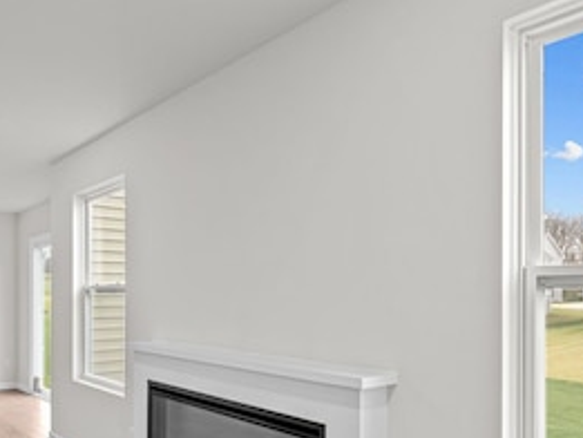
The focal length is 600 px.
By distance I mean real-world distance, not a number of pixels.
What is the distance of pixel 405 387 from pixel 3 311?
7001 mm

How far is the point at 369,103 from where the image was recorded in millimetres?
2446

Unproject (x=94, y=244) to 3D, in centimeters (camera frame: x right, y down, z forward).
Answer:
(-160, 21, 466)

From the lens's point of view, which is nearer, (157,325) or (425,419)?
(425,419)

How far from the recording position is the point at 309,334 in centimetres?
259

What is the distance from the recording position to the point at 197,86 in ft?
11.2

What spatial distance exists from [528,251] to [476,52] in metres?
0.65

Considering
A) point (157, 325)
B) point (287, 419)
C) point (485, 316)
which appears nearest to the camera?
point (485, 316)

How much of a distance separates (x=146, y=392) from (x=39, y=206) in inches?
188

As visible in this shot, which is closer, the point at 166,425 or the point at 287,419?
the point at 287,419

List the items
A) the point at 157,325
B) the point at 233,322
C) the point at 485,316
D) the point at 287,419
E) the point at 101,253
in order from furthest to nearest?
the point at 101,253, the point at 157,325, the point at 233,322, the point at 287,419, the point at 485,316

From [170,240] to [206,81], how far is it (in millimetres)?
925

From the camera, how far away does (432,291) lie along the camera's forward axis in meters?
2.16

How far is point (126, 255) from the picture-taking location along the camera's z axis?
398 cm

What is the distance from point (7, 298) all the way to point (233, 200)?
19.5 ft

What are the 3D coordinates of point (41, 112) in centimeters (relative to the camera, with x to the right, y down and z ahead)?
(-161, -67, 373)

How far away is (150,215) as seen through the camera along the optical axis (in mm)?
3762

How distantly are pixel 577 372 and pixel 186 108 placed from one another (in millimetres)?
2389

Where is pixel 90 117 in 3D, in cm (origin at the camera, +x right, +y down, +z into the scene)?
(-134, -65, 389)

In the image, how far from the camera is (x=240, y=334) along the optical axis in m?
2.99

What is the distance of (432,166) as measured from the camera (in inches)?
86.8

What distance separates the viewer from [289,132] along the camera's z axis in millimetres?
2798

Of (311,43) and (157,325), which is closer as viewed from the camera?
(311,43)
